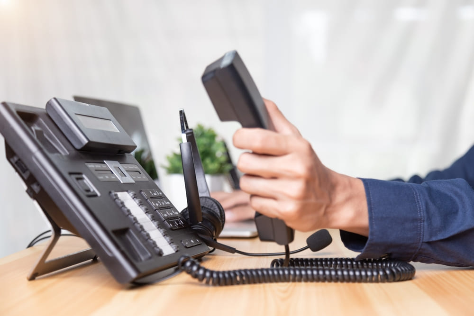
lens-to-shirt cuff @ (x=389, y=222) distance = 25.3 inches
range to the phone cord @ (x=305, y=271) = 23.6 inches
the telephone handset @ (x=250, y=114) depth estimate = 22.7 inches
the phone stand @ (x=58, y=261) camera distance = 25.4 inches
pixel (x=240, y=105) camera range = 22.7 inches
